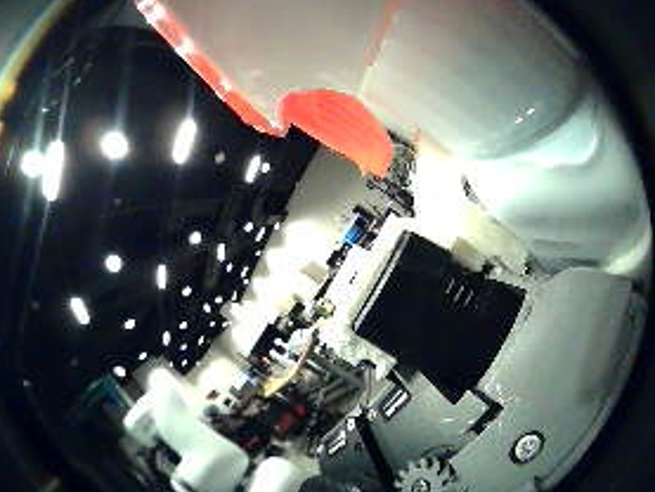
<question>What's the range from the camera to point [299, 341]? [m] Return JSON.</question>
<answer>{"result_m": 1.685}</answer>
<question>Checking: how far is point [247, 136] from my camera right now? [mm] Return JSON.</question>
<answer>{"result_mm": 3398}</answer>
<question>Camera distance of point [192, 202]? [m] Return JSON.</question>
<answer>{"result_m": 3.037}</answer>
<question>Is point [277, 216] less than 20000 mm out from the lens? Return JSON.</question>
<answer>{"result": true}</answer>
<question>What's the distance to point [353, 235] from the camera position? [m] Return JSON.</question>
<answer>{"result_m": 4.958}</answer>
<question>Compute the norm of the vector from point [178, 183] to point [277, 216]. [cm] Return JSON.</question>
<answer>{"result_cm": 387.9}</answer>
